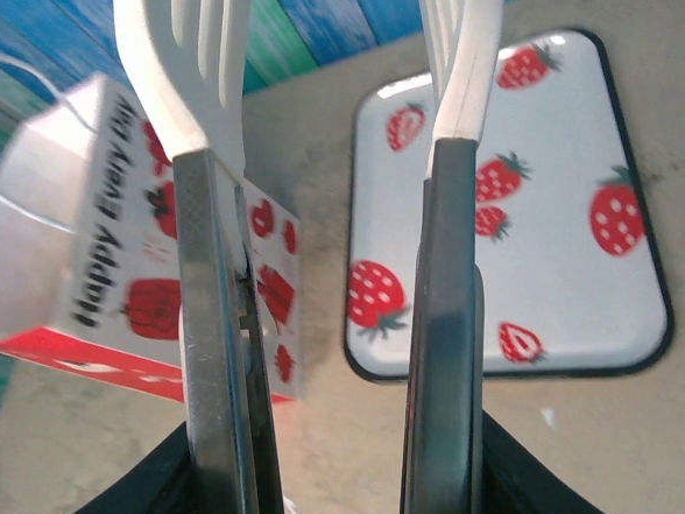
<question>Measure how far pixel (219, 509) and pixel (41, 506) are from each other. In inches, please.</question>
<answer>Somewhere around 26.4 inches.</answer>
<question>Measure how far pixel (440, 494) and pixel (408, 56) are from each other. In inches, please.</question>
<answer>Somewhere around 23.5 inches.</answer>
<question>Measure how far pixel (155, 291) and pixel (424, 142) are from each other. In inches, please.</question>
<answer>Somewhere around 13.2 inches.</answer>
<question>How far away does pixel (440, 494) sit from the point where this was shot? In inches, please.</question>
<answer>Its depth is about 2.5 inches.</answer>
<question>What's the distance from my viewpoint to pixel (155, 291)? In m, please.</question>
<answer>The camera is 0.308 metres from pixel (155, 291).</answer>
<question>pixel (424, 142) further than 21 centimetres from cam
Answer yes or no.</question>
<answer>Yes</answer>
